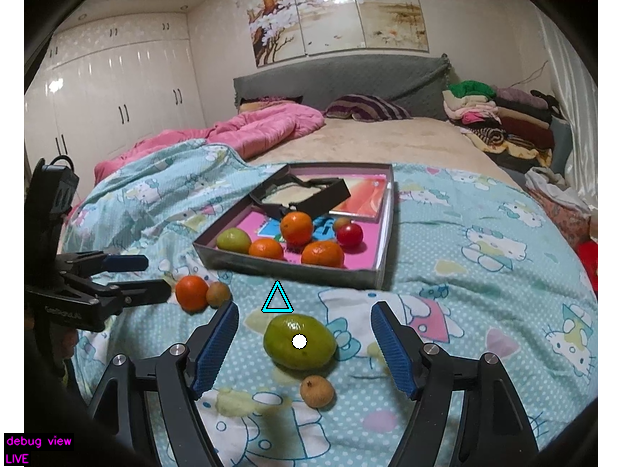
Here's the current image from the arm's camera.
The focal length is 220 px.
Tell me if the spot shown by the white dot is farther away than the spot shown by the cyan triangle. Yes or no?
no
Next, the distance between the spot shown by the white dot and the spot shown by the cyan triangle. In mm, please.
67 millimetres
